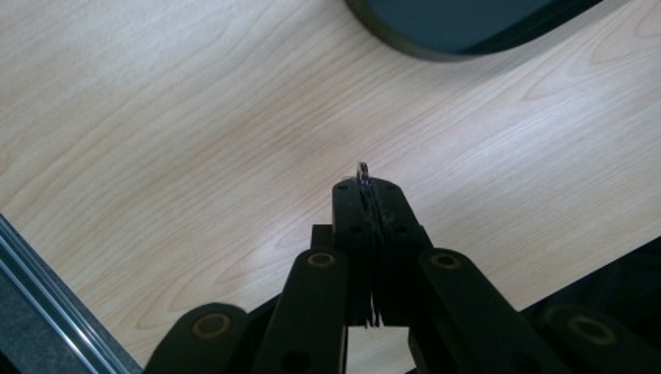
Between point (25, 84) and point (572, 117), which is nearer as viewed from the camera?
point (25, 84)

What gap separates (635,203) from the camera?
0.236 metres

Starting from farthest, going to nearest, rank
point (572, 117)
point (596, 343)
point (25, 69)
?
point (572, 117)
point (25, 69)
point (596, 343)

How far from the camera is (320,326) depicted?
0.054 meters

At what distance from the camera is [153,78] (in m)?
0.199

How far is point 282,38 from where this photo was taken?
198 millimetres

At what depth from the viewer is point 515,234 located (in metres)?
0.236

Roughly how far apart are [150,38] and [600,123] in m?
0.288

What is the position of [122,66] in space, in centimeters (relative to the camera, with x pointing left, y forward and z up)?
(12.2, 19.6, 7.1)

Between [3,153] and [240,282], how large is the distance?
163mm

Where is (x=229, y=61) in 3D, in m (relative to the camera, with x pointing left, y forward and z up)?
(0.060, 0.199, 0.074)

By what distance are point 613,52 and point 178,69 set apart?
0.269 m

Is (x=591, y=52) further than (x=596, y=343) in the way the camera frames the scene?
Yes

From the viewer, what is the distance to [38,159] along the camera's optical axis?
20.5 centimetres

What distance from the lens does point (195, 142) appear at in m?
0.208

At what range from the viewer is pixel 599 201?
9.23 inches

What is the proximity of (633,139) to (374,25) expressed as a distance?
0.629ft

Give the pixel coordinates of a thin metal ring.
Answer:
[362, 169]
